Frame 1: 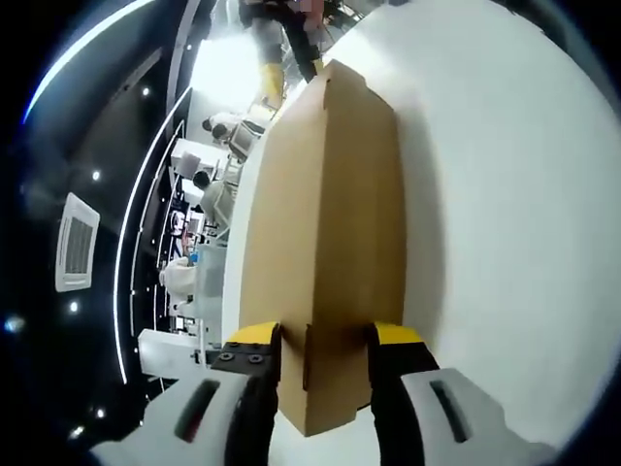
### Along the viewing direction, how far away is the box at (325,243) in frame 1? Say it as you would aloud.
Eleven centimetres

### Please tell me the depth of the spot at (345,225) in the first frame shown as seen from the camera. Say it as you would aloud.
Twelve centimetres

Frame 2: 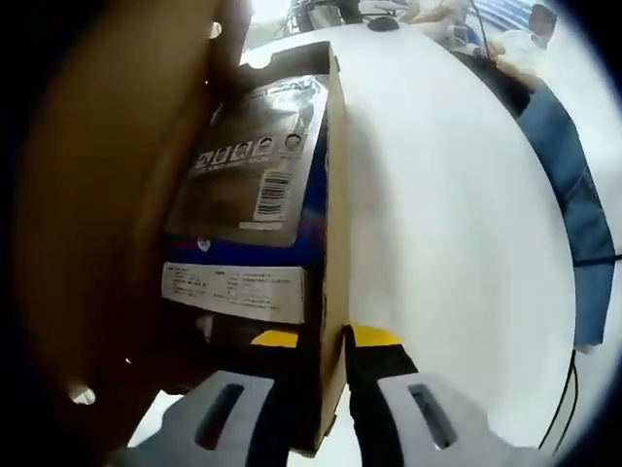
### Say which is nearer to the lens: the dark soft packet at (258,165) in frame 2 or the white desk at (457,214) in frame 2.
The dark soft packet

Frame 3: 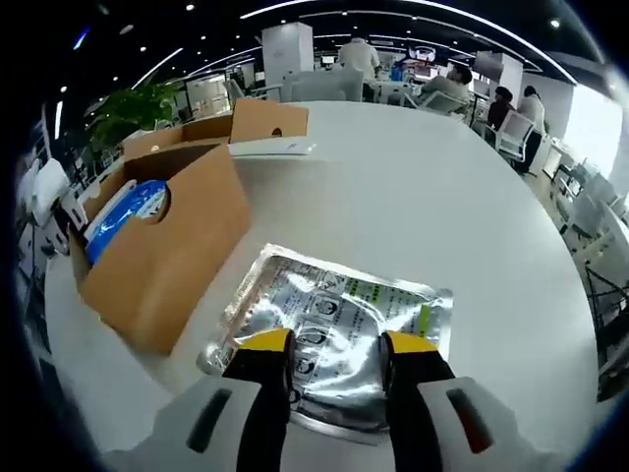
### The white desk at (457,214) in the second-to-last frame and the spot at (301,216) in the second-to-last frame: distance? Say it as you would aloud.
Fourteen centimetres

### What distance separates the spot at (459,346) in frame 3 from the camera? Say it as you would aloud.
Eleven centimetres

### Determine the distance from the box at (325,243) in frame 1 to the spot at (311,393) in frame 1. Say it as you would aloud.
Nine centimetres

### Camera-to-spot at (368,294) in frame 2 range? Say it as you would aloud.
Fifteen centimetres

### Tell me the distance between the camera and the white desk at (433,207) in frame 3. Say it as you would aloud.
Twenty-one centimetres

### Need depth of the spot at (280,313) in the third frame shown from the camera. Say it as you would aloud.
Fourteen centimetres

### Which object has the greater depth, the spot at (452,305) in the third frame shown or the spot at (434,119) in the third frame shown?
The spot at (434,119) in the third frame shown

